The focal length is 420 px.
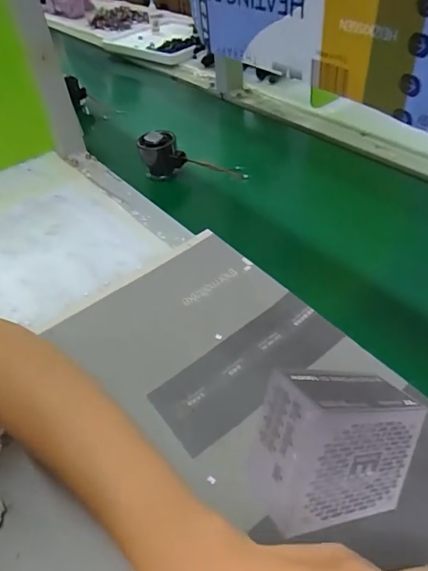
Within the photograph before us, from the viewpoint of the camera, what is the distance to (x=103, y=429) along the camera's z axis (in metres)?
0.270

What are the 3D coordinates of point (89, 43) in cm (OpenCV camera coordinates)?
(-35.3, -68.6, 119.6)

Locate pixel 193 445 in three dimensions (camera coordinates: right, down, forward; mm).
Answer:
(-16, 123, 325)

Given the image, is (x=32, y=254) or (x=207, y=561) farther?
(x=32, y=254)

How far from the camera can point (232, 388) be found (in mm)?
356

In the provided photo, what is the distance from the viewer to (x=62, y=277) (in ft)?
1.532

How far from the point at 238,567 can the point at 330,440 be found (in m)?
0.136

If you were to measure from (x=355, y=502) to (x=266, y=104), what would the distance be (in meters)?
0.728

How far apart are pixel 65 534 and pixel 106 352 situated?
22.2cm

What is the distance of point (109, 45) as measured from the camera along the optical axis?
1.086 metres

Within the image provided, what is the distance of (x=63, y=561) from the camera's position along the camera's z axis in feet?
0.903

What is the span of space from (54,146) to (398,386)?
666 mm

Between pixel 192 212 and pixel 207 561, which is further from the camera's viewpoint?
pixel 192 212

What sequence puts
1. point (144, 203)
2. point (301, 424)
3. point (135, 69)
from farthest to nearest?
1. point (135, 69)
2. point (144, 203)
3. point (301, 424)

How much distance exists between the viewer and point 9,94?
61.8cm

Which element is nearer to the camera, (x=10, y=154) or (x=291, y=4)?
(x=291, y=4)

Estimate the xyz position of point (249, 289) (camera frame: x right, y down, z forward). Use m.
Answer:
(0.038, 0.004, 0.445)

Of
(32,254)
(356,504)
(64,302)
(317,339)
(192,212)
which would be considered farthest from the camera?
(192,212)

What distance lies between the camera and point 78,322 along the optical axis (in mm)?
475

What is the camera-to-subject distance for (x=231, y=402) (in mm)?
347

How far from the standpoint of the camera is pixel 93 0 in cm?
156.7

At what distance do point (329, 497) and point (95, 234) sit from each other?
38.4 centimetres

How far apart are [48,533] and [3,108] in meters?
0.590
